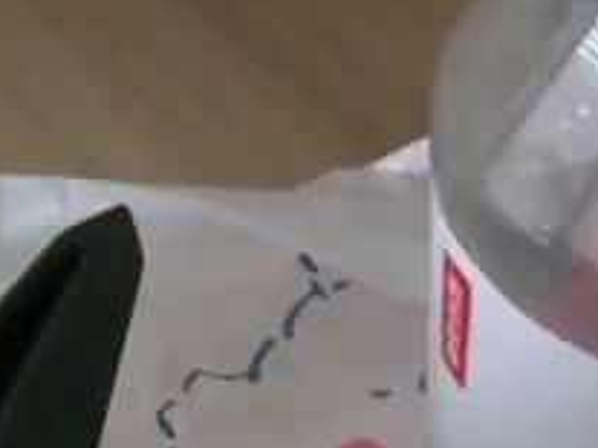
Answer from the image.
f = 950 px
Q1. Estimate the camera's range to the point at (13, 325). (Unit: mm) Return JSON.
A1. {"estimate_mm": 99}

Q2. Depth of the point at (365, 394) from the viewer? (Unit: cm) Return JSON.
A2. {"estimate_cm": 16.7}

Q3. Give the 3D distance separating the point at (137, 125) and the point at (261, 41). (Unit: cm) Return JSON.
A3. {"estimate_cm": 5.4}

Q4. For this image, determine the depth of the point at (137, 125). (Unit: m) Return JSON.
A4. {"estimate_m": 0.303}

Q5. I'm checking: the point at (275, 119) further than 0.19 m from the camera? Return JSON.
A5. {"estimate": true}

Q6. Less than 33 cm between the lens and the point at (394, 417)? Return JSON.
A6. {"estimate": true}

